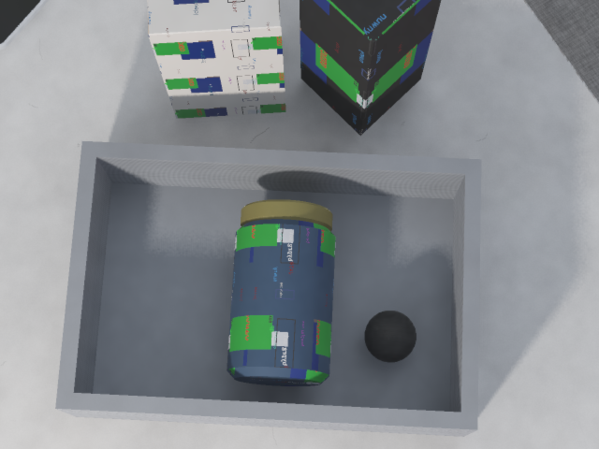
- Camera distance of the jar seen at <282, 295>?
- 84.2cm
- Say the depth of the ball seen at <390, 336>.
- 87.1cm
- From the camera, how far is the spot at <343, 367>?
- 90.5cm
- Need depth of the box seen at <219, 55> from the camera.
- 83.2cm
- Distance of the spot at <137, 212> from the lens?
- 93.6cm
